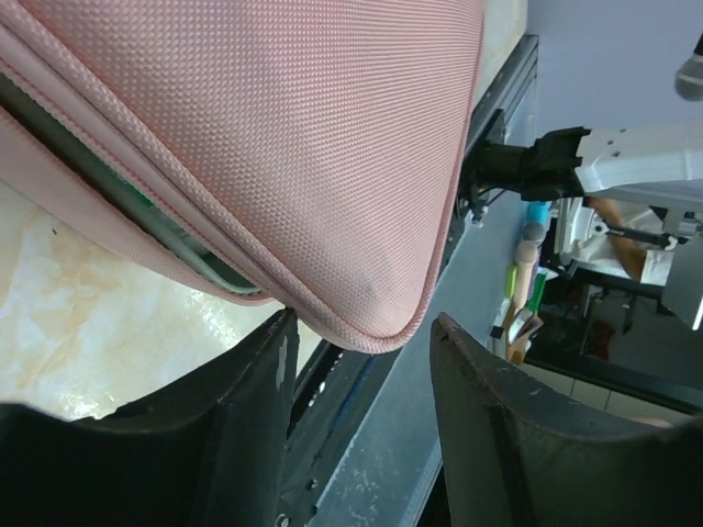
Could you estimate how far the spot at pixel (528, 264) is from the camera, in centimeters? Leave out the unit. 104.5
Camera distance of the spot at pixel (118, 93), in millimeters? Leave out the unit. 91
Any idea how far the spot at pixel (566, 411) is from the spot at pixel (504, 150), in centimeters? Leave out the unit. 62.9
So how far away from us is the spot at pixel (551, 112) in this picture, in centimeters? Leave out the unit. 91.6
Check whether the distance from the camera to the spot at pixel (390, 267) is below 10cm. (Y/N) N
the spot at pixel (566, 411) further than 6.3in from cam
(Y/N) N
